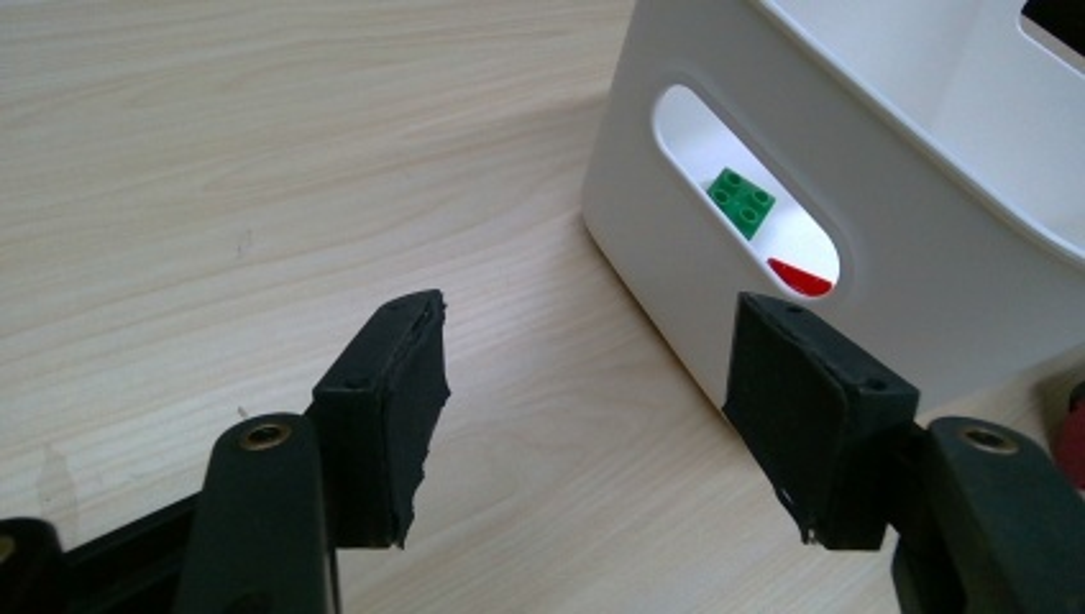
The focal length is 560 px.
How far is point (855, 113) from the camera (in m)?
0.132
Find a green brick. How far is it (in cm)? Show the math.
Position in the image: (743, 200)
Opposite edges: (710, 184), (761, 218)
Size in pixels = sqrt((761 - 710)**2 + (218 - 184)**2) = 61 px
Real size ~ 3.1 cm
Distance = focal length * real size / size in pixels = 560 * 3.1 / 61 = 28.5 cm
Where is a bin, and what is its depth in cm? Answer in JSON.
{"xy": [922, 257], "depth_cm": 13.3}
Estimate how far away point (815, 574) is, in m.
0.216
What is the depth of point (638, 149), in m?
0.212
